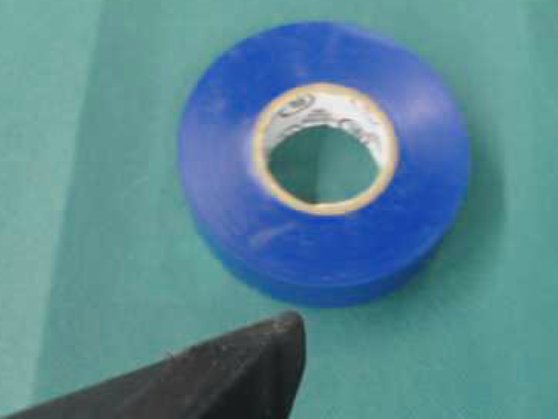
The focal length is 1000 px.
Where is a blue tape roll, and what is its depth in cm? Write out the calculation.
Pixel: (301, 75)
Endpoints: (192, 95), (447, 230)
Size in the image = √((447 - 192)² + (230 - 95)²) = 289 px
Actual size ≈ 7.5 cm
Distance = focal length × actual size / size in the image = 1000 × 7.5 / 289 = 26.0 cm
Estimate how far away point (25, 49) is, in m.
0.28
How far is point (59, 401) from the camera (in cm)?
10.6
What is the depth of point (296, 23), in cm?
26.7
